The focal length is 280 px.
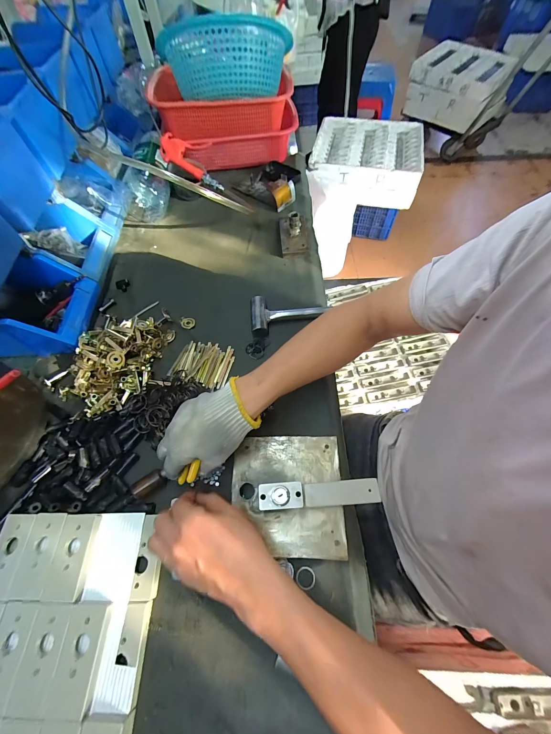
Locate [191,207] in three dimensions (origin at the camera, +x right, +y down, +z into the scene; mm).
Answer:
(-213, -405, 715)

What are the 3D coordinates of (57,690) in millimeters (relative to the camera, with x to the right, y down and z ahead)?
(-230, 342, 298)

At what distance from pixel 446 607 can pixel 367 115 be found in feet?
7.96

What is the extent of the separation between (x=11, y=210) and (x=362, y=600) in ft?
2.49

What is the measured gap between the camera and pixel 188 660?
32.4cm

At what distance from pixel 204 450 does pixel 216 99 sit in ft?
2.61

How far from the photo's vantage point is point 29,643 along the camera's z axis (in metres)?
0.32

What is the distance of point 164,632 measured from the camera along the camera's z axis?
0.34 m

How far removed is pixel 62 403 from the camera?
0.49 m

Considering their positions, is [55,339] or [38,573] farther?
[55,339]

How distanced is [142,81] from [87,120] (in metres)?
0.30

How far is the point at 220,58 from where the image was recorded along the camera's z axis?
58.3 centimetres

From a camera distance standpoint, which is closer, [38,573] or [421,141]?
[38,573]

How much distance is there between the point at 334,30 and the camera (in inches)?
67.51

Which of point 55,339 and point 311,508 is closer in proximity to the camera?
point 311,508

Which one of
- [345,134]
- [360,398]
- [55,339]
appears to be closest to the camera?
[55,339]

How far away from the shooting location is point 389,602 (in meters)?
0.46

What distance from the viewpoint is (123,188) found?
68.5 centimetres

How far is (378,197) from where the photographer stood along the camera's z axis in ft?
4.79

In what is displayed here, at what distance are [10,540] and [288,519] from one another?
1.208 feet

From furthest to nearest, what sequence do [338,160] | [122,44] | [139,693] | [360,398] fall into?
[338,160] → [122,44] → [360,398] → [139,693]

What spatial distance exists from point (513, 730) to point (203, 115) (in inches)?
51.74

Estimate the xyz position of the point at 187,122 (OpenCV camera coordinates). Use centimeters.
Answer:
(-22.3, -61.9, 71.3)
